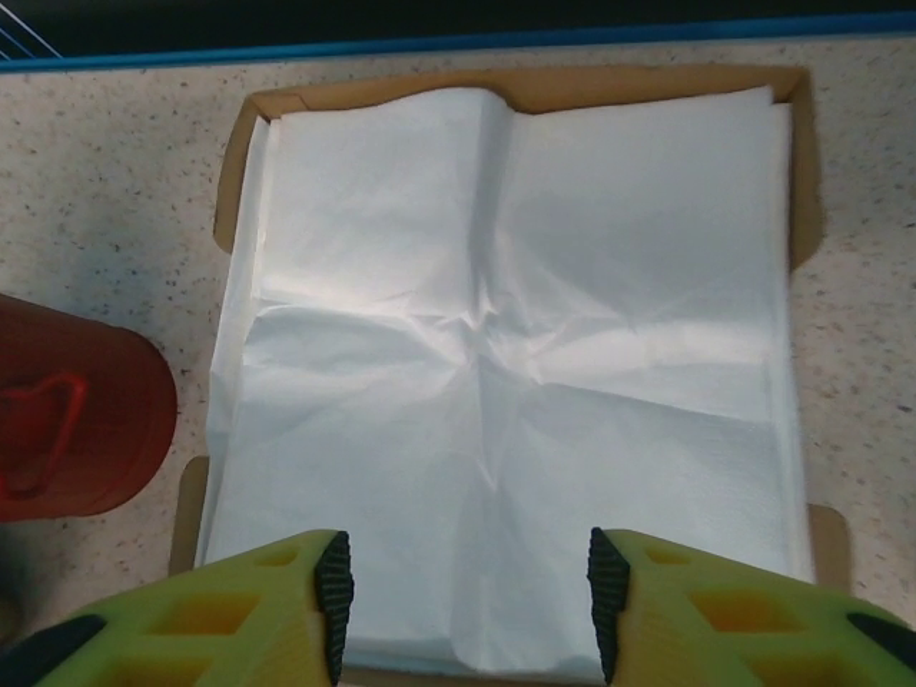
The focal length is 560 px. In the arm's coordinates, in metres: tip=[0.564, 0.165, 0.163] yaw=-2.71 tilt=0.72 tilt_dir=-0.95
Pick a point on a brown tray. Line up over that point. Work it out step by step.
Brown tray: pixel (802, 159)
Where the gripper would land: (513, 524)
Offset right in the image ≈ 0.102 m
Offset up in the image ≈ 0.119 m
Image right, in the arm's axes = (cos(yaw), sin(yaw)) = (cos(-2.71), sin(-2.71)) = (-0.908, -0.418)
Image up, in the arm's axes = (-sin(yaw), cos(yaw)) = (0.418, -0.908)
Move = offset right × image right + offset up × image up = 0.102 × (-0.908, -0.418) + 0.119 × (0.418, -0.908) = (-0.043, -0.151) m
Goal = tip + move = (0.564, 0.165) + (-0.043, -0.151) = (0.521, 0.014) m
Length of the move = √((-0.043)² + (-0.151)²) = 0.157 m
Lined up already (within 0.02 m)? 0.157 ≥ 0.02, so no
